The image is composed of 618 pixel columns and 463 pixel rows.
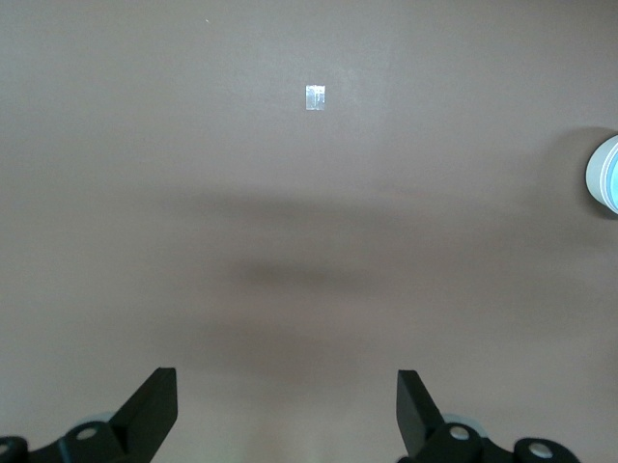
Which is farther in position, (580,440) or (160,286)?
(580,440)

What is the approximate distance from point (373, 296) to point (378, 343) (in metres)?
0.08

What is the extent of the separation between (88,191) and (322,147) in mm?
332

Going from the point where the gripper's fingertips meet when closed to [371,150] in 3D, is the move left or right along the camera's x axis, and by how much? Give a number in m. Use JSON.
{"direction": "right", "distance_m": 0.090}

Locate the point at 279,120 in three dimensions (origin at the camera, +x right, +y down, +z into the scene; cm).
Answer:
(-4.3, -15.2, 49.1)

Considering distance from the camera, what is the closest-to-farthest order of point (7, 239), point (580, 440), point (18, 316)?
point (7, 239)
point (18, 316)
point (580, 440)

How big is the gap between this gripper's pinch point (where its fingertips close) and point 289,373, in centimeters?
46.6

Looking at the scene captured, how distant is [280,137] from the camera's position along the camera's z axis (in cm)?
49.8

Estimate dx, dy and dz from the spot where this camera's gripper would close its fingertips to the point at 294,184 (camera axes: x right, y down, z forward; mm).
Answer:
(-14, -133, 353)

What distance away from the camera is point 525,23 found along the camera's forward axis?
1.507 feet

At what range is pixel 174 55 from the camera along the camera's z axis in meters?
0.47

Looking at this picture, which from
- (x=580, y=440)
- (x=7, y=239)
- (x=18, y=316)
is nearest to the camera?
(x=7, y=239)

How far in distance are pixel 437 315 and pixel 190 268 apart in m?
0.38

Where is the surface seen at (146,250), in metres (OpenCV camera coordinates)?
(-0.242, 0.021, 0.546)

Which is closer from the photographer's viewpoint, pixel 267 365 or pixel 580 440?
pixel 267 365

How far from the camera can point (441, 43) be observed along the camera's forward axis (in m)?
0.47

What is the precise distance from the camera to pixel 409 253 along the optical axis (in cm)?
54.7

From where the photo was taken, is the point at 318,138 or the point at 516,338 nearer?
the point at 318,138

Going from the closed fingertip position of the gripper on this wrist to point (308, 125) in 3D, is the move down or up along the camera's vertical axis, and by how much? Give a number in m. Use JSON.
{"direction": "up", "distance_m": 0.208}

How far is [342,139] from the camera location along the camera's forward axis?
0.50 metres

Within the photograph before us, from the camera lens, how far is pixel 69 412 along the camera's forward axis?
2.058 feet

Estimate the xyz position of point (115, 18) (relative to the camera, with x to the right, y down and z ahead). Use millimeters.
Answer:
(-243, -269, 459)

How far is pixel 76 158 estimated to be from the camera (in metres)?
0.51

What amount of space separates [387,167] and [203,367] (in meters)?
0.42

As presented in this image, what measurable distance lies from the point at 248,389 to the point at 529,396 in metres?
0.46

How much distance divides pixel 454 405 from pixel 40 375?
68.3cm

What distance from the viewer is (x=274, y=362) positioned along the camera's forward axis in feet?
1.96
